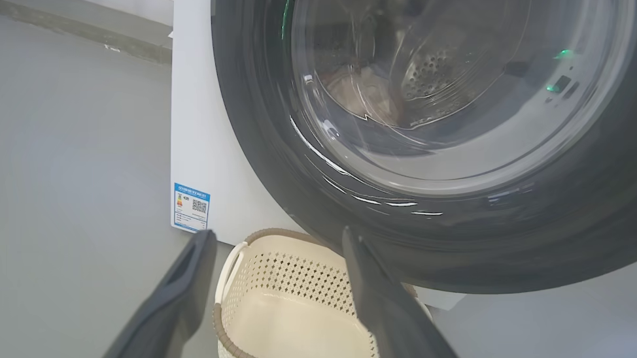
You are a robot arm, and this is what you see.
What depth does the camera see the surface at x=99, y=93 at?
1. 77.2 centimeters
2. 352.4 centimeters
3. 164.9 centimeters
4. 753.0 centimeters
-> 1.
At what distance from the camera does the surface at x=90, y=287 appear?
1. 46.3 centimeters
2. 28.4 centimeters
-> 1.
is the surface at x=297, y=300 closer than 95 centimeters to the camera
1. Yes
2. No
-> 1.
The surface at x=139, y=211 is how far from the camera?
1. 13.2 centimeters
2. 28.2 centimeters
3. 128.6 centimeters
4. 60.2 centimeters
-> 4.
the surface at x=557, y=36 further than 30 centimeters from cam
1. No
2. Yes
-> 2.
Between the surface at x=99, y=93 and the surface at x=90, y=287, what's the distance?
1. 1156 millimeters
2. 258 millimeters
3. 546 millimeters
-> 3.
